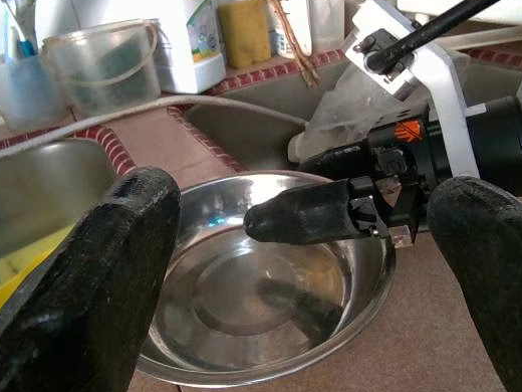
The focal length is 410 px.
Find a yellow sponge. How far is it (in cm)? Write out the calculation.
Location: (244, 21)
Endpoints: (240, 1), (252, 64)
Size in the image = √((252 - 240)² + (64 - 1)²) = 64 px
Actual size ≈ 8.7 cm
Depth = focal length × actual size / size in the image = 410 × 8.7 / 64 = 55.7 cm
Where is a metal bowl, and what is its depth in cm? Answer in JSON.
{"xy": [250, 312], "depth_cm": 19.9}
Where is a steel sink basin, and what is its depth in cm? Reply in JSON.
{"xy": [11, 201], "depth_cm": 44.4}
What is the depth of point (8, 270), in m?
0.44
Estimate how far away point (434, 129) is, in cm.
18.3
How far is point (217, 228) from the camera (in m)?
0.25
